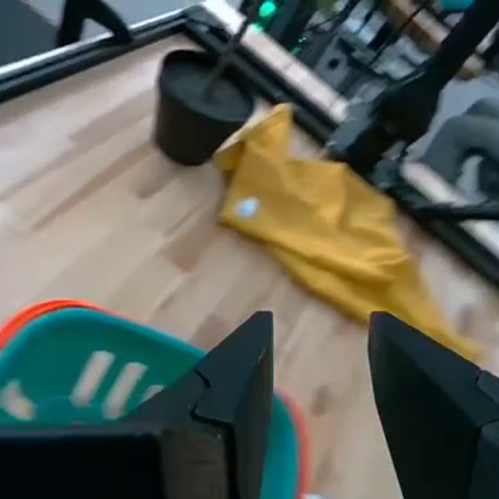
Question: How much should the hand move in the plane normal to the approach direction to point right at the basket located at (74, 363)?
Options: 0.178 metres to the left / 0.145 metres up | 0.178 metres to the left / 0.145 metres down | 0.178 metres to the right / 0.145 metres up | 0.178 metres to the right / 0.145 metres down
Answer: 0.178 metres to the left / 0.145 metres down

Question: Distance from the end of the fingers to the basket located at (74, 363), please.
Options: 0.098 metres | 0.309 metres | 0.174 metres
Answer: 0.309 metres

